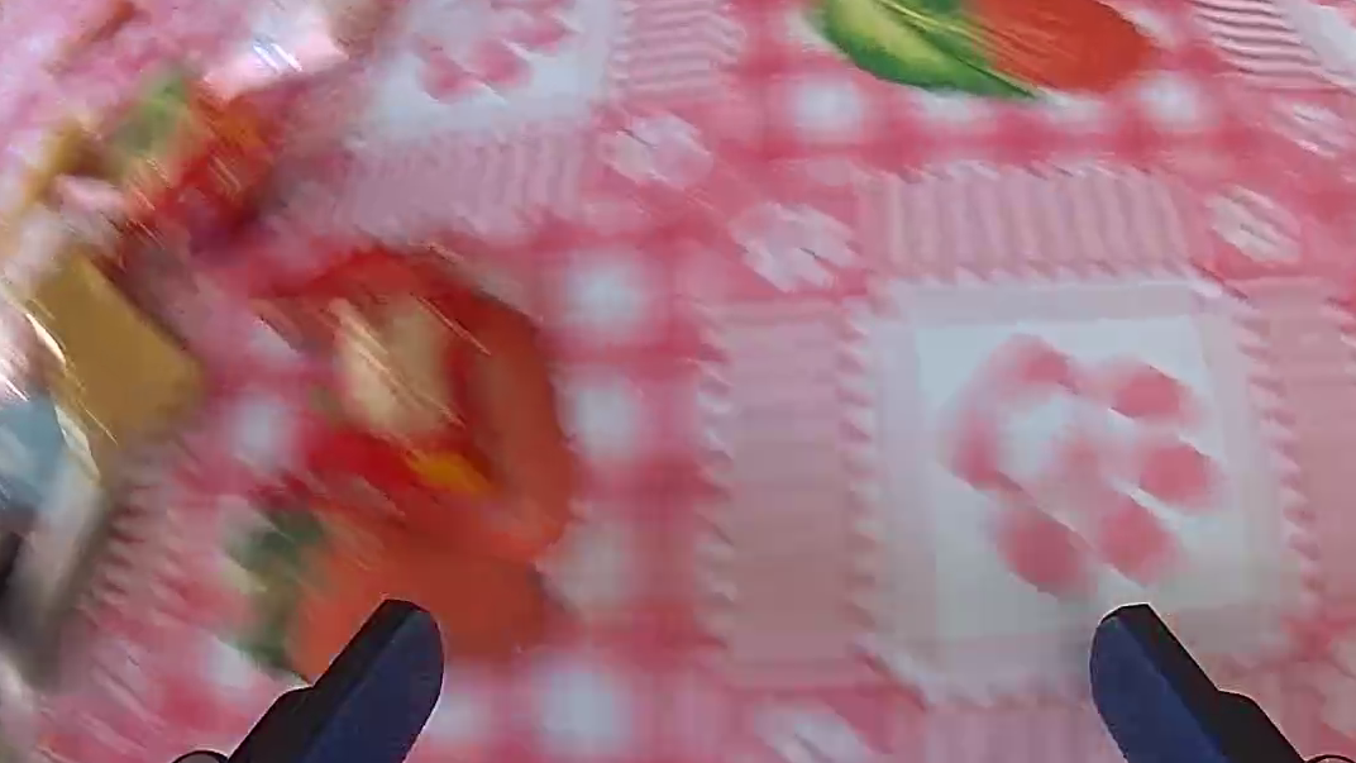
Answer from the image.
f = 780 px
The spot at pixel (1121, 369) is 0.0 centimetres above the table.
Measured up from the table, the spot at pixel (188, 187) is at 2.8 centimetres.
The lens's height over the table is 12.6 centimetres.
